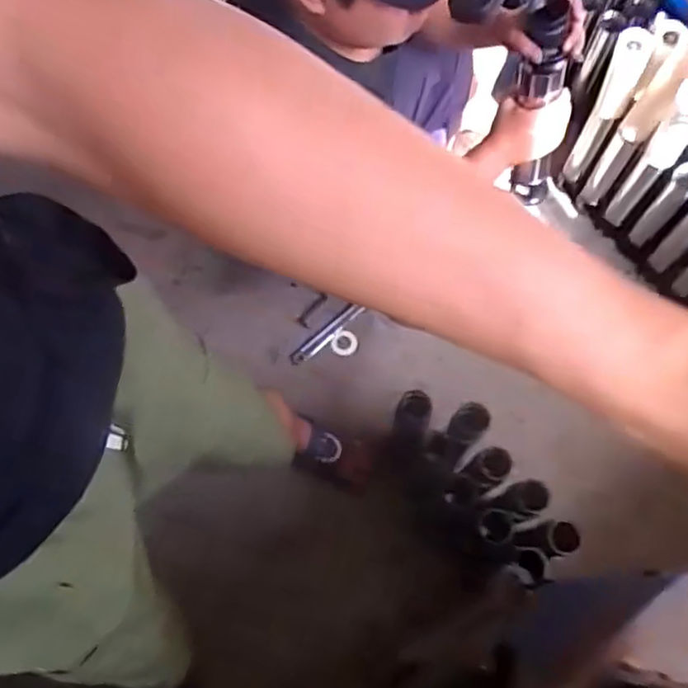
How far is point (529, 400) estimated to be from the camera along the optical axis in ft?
4.833

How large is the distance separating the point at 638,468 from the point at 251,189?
1333 mm

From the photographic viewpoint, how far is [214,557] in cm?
140.3

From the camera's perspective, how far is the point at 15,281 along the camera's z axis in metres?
0.469

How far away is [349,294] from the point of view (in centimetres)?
24.5

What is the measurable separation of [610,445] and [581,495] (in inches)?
4.85

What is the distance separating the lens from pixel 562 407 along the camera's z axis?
1439 millimetres

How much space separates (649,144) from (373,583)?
1082 millimetres

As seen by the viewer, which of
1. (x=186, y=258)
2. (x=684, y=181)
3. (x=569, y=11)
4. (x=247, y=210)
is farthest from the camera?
(x=186, y=258)

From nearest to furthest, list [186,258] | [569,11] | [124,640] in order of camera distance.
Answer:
[124,640] < [569,11] < [186,258]

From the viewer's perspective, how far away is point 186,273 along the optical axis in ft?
5.446

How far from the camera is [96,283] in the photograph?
1.871 feet

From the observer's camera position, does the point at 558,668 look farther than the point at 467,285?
Yes

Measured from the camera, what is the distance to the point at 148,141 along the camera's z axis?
8.36 inches

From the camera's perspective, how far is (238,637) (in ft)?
4.441

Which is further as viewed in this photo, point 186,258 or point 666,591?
point 186,258

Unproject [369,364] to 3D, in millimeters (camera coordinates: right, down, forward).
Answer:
(62, 48, 1568)

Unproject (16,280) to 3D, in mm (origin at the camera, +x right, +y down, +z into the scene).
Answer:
(-234, -45, 471)

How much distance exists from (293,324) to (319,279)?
1.356 m

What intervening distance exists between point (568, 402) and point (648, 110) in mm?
625

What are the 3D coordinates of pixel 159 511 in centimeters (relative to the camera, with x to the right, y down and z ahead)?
(-39.6, 36.1, 141.4)

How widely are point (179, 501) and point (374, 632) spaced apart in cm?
48.9

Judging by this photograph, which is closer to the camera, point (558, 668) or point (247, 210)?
point (247, 210)
